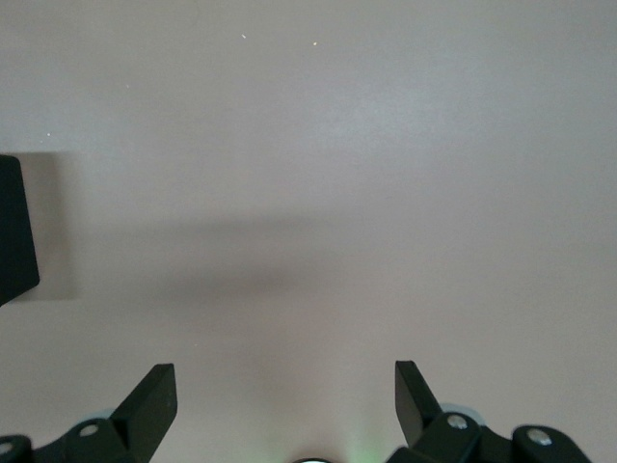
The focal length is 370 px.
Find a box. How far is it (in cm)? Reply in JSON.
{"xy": [14, 232], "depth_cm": 58.4}
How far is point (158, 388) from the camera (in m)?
0.136
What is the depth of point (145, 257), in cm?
63.8
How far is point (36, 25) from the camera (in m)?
0.569
